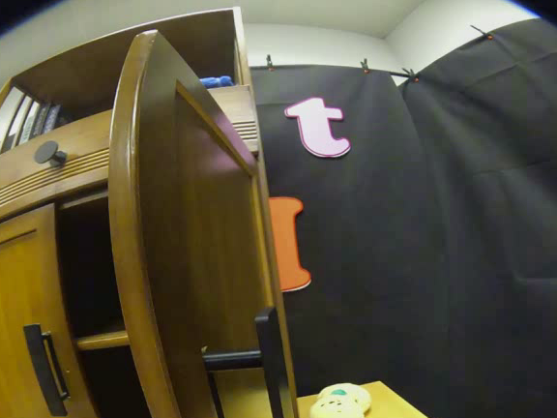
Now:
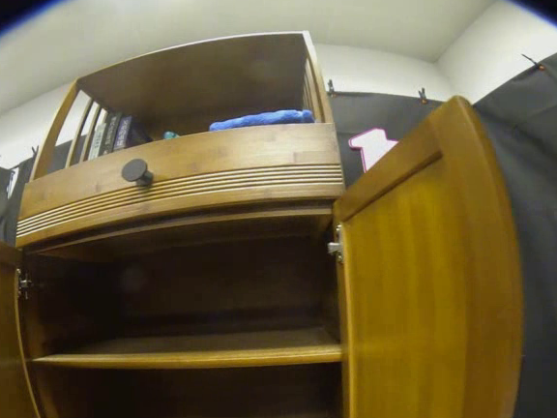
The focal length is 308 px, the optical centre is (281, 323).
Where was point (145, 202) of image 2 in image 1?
[58, 182]
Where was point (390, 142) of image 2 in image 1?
[328, 110]
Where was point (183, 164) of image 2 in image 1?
[94, 139]
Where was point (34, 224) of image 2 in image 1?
out of view
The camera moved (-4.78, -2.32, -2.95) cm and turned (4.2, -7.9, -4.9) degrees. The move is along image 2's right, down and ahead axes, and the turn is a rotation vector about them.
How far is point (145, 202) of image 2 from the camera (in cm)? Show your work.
Match in image 1: (58, 182)
Lens distortion: too large to triangulate
Depth by eye ≈ 38.2 cm
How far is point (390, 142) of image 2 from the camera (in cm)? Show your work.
Match in image 1: (328, 110)
Lens distortion: too large to triangulate
Depth by eye ≈ 90.4 cm
